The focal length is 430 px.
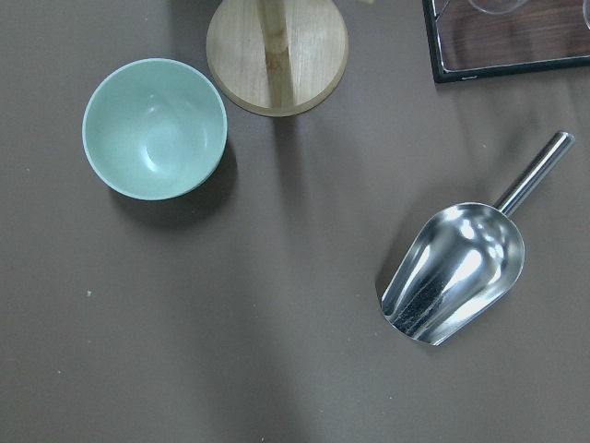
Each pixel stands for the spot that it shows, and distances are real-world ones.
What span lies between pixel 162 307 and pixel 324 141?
0.240 meters

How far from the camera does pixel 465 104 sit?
0.449 meters

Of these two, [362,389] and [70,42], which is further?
[70,42]

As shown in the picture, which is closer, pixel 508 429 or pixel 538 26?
pixel 508 429

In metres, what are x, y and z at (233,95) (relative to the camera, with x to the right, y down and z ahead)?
(-0.065, -0.130, 0.445)

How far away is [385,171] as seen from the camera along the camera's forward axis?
44.4 centimetres

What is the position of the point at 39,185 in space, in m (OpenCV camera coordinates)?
(-0.271, -0.036, 0.448)

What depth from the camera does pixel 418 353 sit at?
428mm

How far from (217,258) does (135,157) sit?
0.433 feet

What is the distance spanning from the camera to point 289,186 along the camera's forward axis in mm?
445

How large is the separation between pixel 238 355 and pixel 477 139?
33.2 centimetres

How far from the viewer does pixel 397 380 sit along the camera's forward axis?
0.427 metres

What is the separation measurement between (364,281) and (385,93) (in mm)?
199

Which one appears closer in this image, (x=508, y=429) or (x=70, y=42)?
(x=508, y=429)

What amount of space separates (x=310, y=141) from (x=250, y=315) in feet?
0.623

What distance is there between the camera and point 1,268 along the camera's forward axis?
442 mm

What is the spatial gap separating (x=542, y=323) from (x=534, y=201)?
12.4 centimetres

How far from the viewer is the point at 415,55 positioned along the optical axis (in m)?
0.454

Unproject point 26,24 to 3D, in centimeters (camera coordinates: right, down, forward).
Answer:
(-29.5, -21.4, 46.3)

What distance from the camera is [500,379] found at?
425 millimetres

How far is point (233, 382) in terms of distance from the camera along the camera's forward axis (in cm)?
42.9
